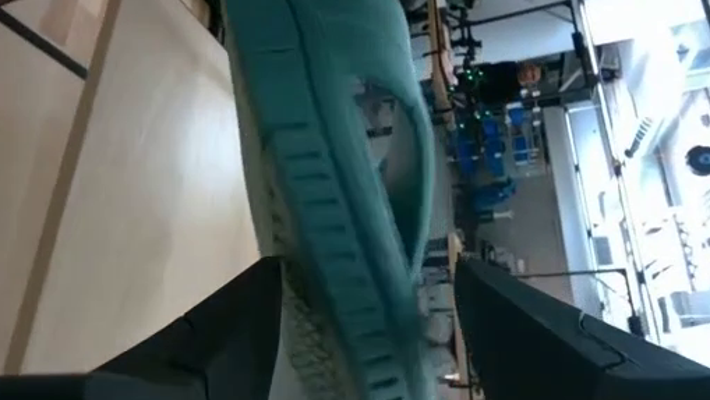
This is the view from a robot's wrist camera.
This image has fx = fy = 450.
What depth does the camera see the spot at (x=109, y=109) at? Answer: 0.26 metres.
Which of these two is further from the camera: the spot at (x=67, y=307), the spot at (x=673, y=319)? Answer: The spot at (x=673, y=319).
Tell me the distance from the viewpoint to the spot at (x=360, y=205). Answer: 0.09 metres.
